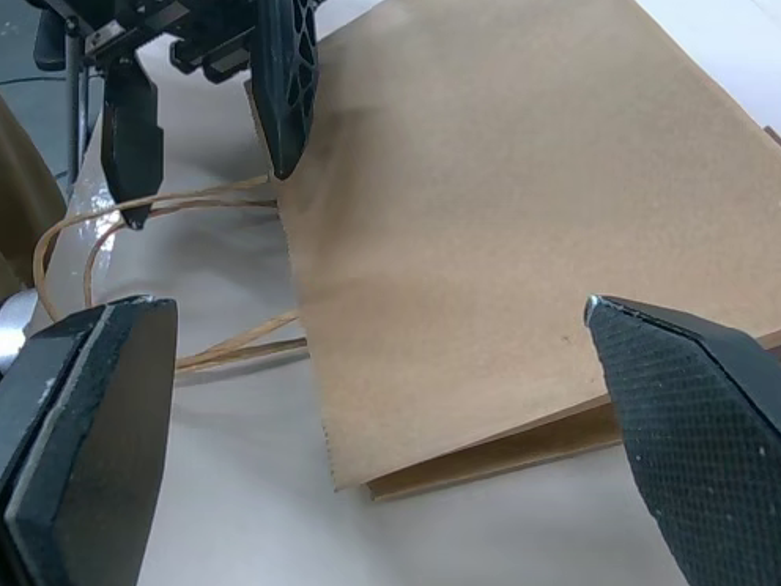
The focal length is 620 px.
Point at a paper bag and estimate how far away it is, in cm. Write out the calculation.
Position in the image: (521, 153)
Edges: (303, 319), (724, 95)
Size in the image = √((724 − 303)² + (319 − 95)²) = 477 px
Real size ≈ 12.8 cm
Depth = focal length × real size / size in the image = 620 × 12.8 / 477 = 16.6 cm
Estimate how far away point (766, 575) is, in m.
0.063
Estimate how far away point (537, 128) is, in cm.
18.0
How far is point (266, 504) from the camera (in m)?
0.179
